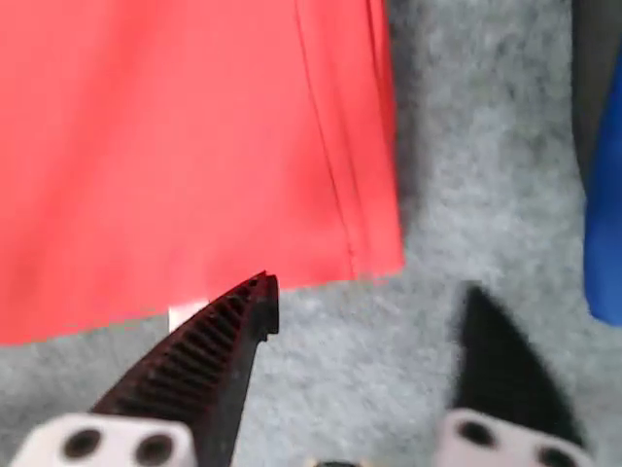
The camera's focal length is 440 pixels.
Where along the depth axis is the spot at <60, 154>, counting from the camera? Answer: approx. 0.156 m
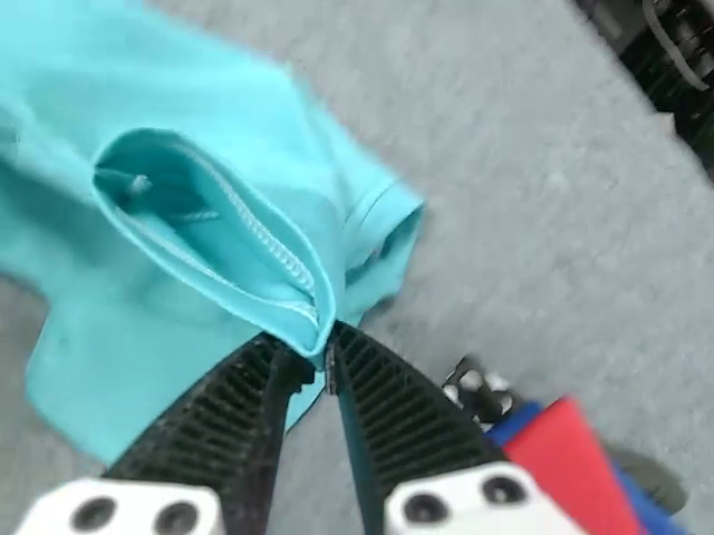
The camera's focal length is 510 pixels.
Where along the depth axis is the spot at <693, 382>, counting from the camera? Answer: approx. 0.360 m
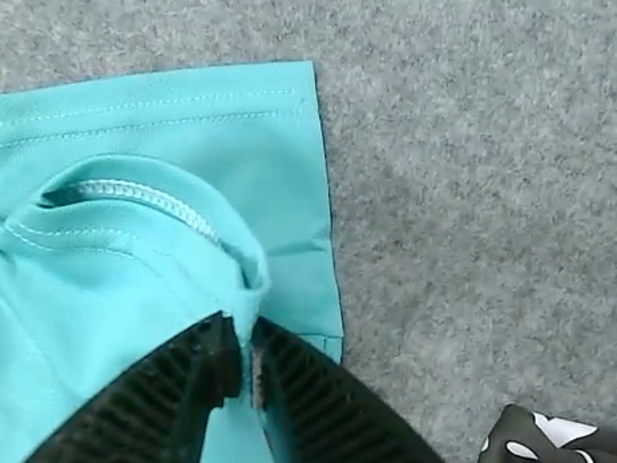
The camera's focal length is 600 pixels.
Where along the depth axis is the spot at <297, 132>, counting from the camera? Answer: approx. 0.213 m
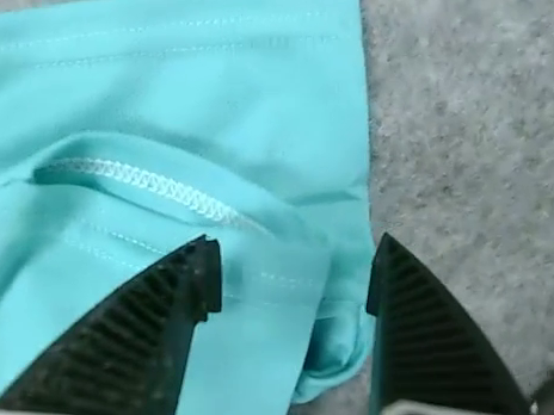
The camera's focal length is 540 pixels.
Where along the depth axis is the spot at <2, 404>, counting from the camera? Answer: approx. 0.081 m
